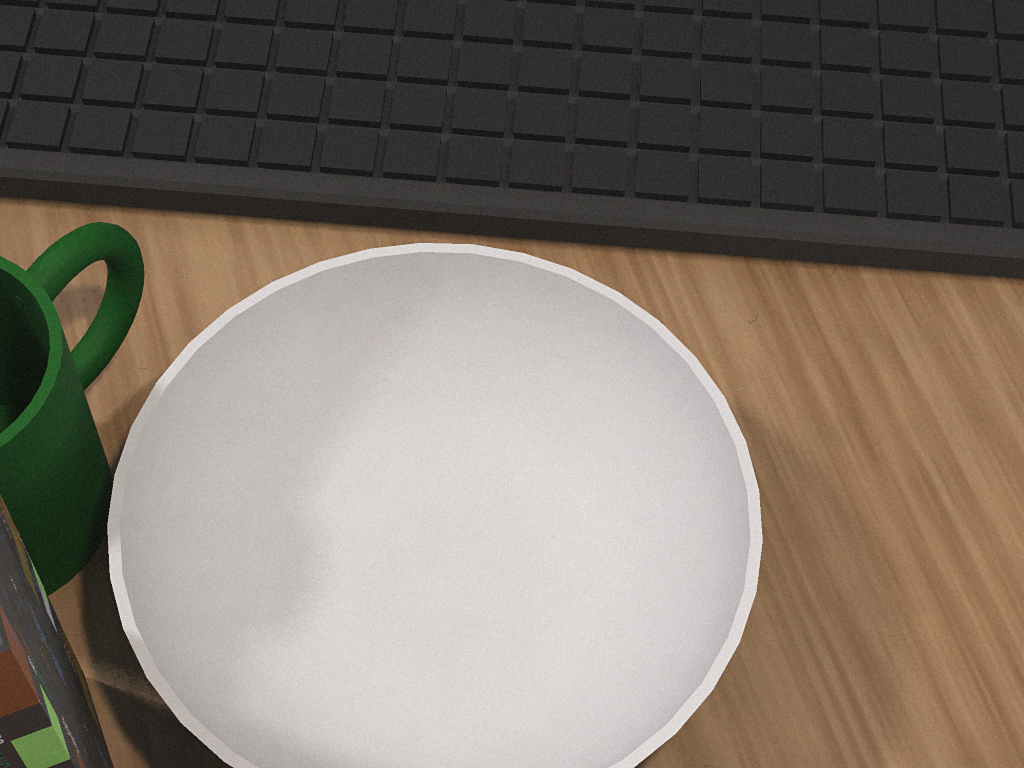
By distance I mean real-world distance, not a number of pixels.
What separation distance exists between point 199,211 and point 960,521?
0.797 ft

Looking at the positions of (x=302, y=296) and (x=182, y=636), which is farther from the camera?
(x=302, y=296)

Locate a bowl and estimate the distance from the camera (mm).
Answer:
(434, 520), 481 mm

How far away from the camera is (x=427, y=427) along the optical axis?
49.3cm

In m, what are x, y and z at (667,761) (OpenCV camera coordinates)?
(0.040, 0.097, 0.452)

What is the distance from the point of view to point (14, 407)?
1.624ft

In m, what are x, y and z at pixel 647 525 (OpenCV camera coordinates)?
(0.036, 0.038, 0.471)

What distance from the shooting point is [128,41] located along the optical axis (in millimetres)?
550

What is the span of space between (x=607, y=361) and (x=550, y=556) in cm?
5.5

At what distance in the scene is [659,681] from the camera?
0.439 meters

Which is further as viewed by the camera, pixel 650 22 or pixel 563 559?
pixel 650 22

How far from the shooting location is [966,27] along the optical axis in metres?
0.565

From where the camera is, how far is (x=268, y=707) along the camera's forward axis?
0.441 meters

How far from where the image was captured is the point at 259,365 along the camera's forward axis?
18.72 inches

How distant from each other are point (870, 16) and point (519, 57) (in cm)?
11.6

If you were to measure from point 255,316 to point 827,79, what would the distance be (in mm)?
203

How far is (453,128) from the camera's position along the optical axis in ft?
1.760

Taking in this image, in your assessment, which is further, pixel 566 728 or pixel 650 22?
pixel 650 22
